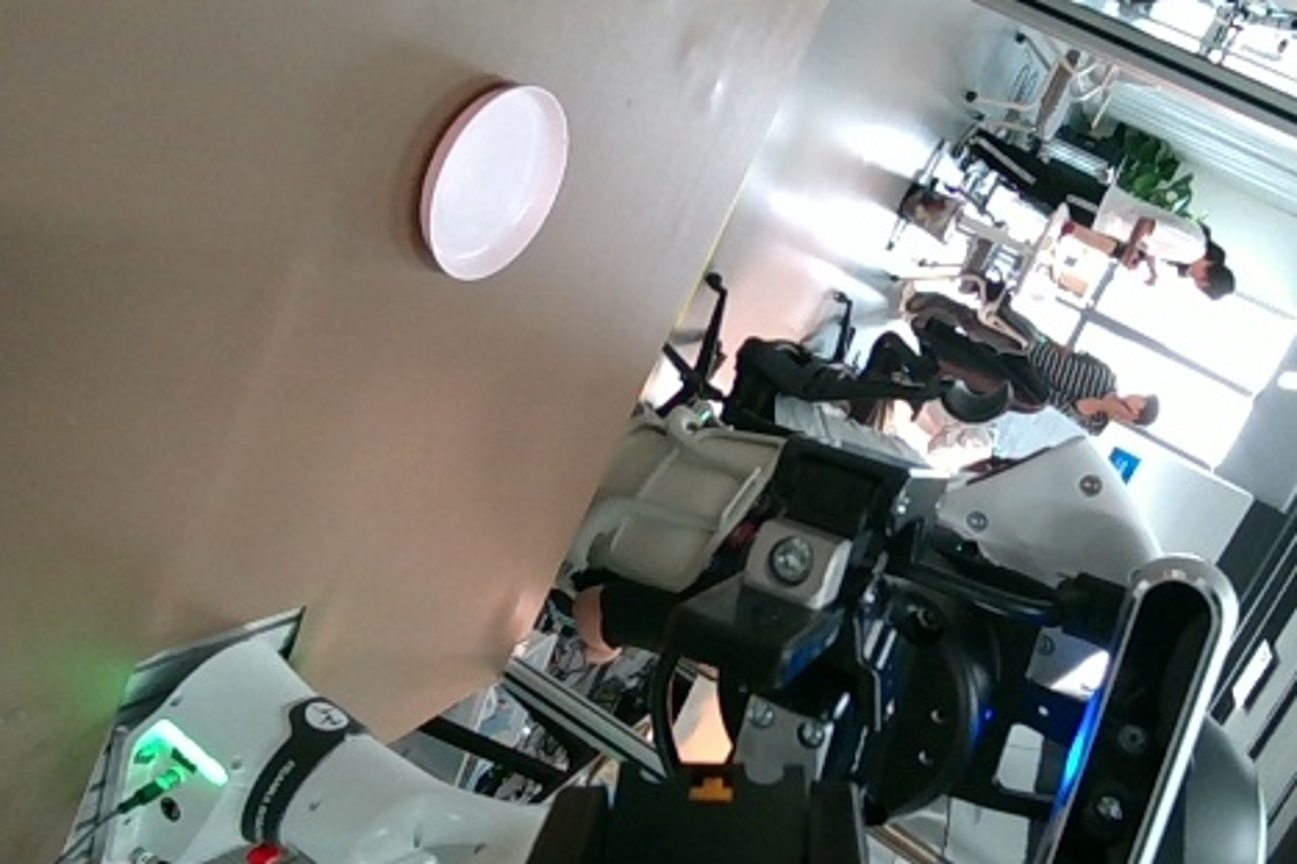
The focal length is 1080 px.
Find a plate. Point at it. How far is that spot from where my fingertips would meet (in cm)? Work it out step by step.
Where the fingertips would meet: pixel (707, 844), depth ~ 16.4 cm
Plate: pixel (498, 162), depth ~ 94.4 cm
Forward = object depth - fingertip depth = 94.4 - 16.4 = 78.0 cm
Right of the fingertips ~ -23.3 cm
Down from the fingertips ~ -30.3 cm
Distance = sqrt(forward**2 + right**2 + down**2) = sqrt(78.0**2 + (-23.3)**2 + (-30.3)**2) = 86.9 cm
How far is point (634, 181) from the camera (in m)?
1.214
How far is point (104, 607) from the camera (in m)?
0.794
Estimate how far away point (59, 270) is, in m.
0.624
